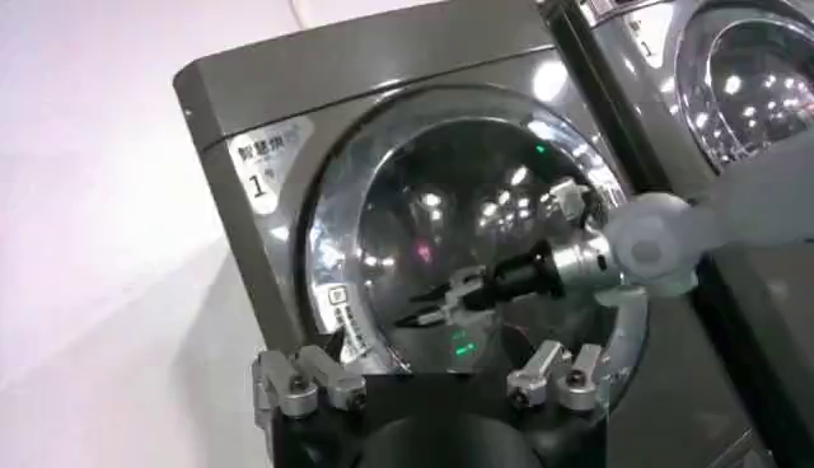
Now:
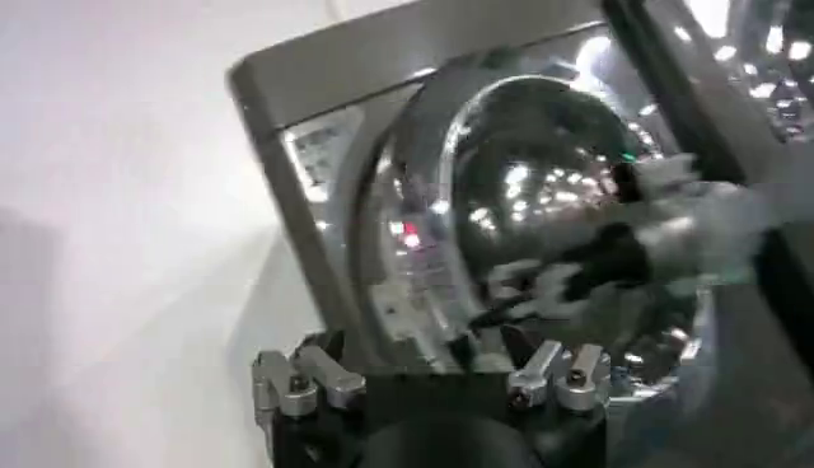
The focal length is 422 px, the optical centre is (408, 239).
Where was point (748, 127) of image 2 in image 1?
[685, 154]
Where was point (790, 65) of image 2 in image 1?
[721, 98]
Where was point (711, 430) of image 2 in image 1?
[646, 444]
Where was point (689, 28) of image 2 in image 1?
[632, 56]
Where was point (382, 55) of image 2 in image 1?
[335, 67]
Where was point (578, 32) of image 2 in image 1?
[531, 54]
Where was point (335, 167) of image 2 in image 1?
[281, 177]
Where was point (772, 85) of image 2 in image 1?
[706, 116]
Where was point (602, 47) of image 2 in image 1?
[552, 71]
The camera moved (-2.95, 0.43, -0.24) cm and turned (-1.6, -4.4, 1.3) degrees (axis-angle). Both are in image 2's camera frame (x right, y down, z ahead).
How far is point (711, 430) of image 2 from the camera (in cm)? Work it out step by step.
Same point in image 1: (646, 444)
Lens distortion: small
With the camera's turn undone = (646, 444) rotated by (1.6, 4.4, -1.3) degrees = (692, 433)
Shift in x = 692 − 711 = -19 px
Pixels from centre = 692 − 408 = 284 px
Depth = (focal length × move right − pixels from centre × move ahead) / shift = (422 × (-2.95) − 284 × (-0.24)) / (-19) = (-1244.9 − (-68.16)) / (-19) = -1176.74 / (-19) = 61.9 cm
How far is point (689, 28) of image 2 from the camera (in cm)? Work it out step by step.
Same point in image 1: (632, 56)
Lens distortion: small
With the camera's turn undone = (632, 56) rotated by (1.6, 4.4, -1.3) degrees = (674, 27)
Shift in x = 674 − 689 = -15 px
Pixels from centre = 674 − 408 = 266 px
Depth = (focal length × move right − pixels from centre × move ahead) / shift = (422 × (-2.95) − 266 × (-0.24)) / (-15) = (-1244.9 − (-63.84)) / (-15) = -1181.06 / (-15) = 78.7 cm
